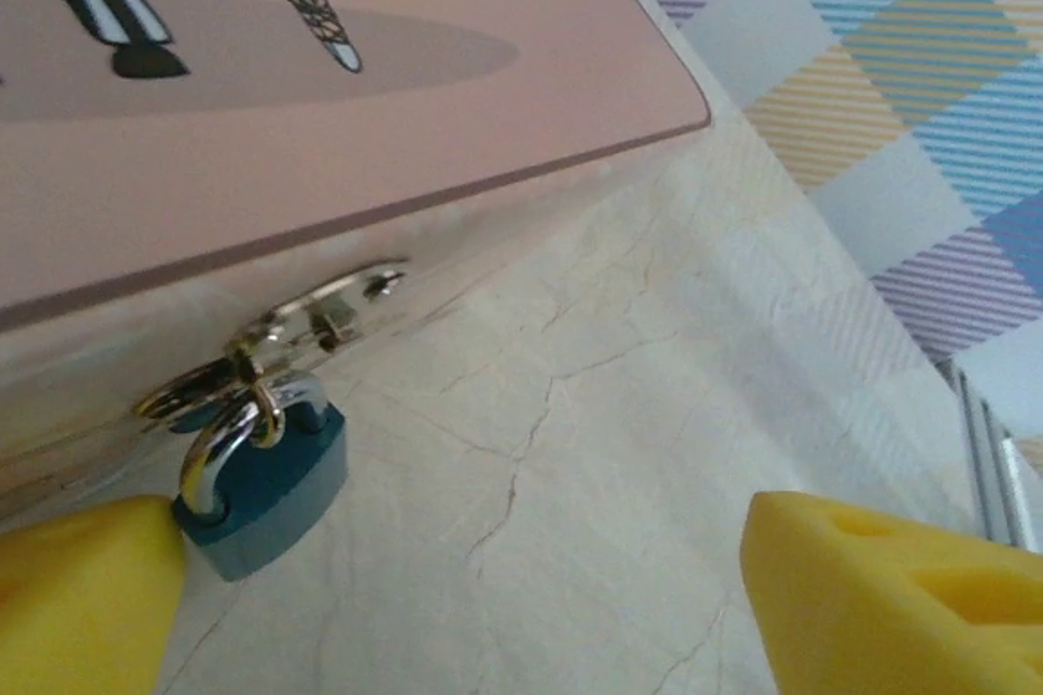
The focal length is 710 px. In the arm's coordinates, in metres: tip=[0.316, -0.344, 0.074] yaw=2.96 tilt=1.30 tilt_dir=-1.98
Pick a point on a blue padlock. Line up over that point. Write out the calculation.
Blue padlock: pixel (271, 481)
Spot straight below the gripper: (264, 630)
Offset right in the picture ~ -0.022 m
Offset up in the picture ~ 0.004 m
Picture right, in the arm's axes = (cos(yaw), sin(yaw)) = (cos(2.96), sin(2.96)) = (-0.984, 0.181)
Picture up, in the arm's axes = (-sin(yaw), cos(yaw)) = (-0.181, -0.984)
Move = offset right * picture right + offset up * picture up = -0.022 * (-0.984, 0.181) + 0.004 * (-0.181, -0.984) = (0.021, -0.008) m
Target = tip + move = (0.316, -0.344) + (0.021, -0.008) = (0.337, -0.352) m
Length of the move = sqrt(0.021**2 + (-0.008)**2) = 0.022 m
Lined up before the move (within 0.02 m)? 0.022 >= 0.02, so no
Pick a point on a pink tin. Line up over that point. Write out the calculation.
Pink tin: pixel (251, 100)
Spot straight below the gripper: (264, 630)
Offset right in the picture ~ -0.049 m
Offset up in the picture ~ 0.021 m
Picture right, in the arm's axes = (cos(yaw), sin(yaw)) = (cos(2.96), sin(2.96)) = (-0.984, 0.181)
Picture up, in the arm's axes = (-sin(yaw), cos(yaw)) = (-0.181, -0.984)
Move = offset right * picture right + offset up * picture up = -0.049 * (-0.984, 0.181) + 0.021 * (-0.181, -0.984) = (0.044, -0.030) m
Target = tip + move = (0.316, -0.344) + (0.044, -0.030) = (0.360, -0.374) m
Length of the move = sqrt(0.044**2 + (-0.030)**2) = 0.053 m
Lined up before the move (within 0.02 m)? 0.053 >= 0.02, so no
